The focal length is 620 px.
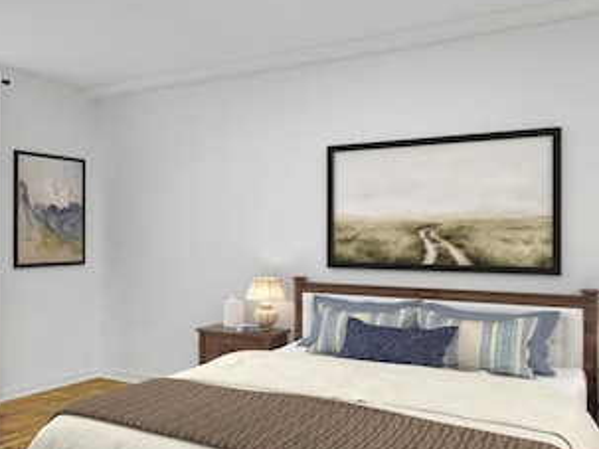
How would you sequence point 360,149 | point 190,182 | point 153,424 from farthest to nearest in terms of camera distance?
point 190,182
point 360,149
point 153,424

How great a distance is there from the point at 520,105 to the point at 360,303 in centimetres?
159

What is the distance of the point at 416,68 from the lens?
4.25 metres

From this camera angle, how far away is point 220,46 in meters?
4.44

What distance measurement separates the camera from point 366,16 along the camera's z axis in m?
3.88

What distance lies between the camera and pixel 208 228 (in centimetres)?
511

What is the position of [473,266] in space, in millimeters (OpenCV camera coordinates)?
(1119, 276, 3984)

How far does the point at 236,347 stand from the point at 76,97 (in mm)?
2756

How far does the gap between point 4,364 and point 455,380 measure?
3634mm

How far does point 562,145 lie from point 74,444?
10.3 feet

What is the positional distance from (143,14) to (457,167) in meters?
2.19

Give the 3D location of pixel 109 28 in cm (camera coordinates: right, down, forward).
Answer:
(-123, -125, 405)

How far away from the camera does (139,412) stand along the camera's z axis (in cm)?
251

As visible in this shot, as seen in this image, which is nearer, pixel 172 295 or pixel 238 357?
pixel 238 357

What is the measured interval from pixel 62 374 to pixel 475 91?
407cm

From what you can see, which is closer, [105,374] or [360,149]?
[360,149]

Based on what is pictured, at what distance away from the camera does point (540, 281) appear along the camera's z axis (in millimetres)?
3818

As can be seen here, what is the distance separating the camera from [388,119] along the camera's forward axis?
4345 mm

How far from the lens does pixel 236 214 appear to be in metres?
4.97

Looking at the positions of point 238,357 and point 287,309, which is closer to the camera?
point 238,357

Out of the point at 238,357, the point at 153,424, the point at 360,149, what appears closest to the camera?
the point at 153,424

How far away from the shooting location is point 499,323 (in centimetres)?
342

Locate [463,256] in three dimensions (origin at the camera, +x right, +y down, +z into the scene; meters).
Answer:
(1.07, 0.21, 4.03)
